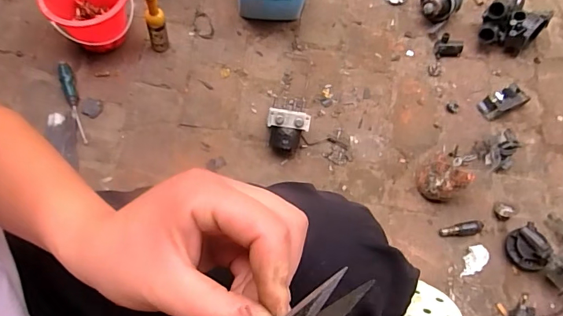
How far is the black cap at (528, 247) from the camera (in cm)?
81.3
